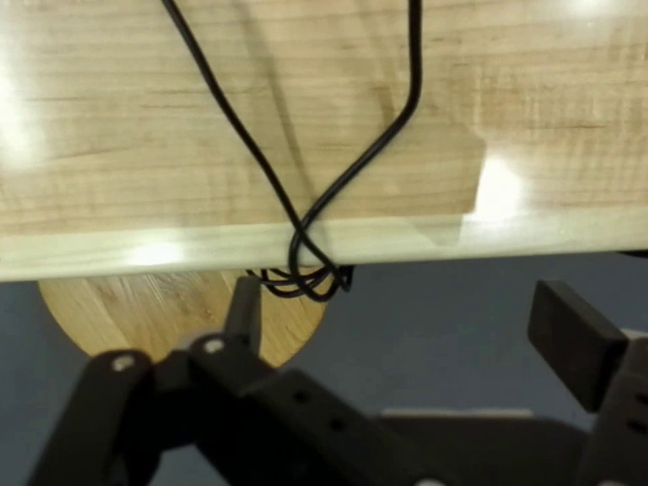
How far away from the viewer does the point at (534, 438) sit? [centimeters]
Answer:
Estimated at 9.0 cm.
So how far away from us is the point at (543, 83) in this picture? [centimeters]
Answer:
About 18.1 cm.
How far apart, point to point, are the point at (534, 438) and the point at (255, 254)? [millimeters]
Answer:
roughly 129 mm
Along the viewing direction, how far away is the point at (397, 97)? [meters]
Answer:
The depth is 0.177 m.
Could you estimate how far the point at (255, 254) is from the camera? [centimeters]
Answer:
Estimated at 19.7 cm.
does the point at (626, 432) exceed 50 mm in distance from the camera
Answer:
Yes
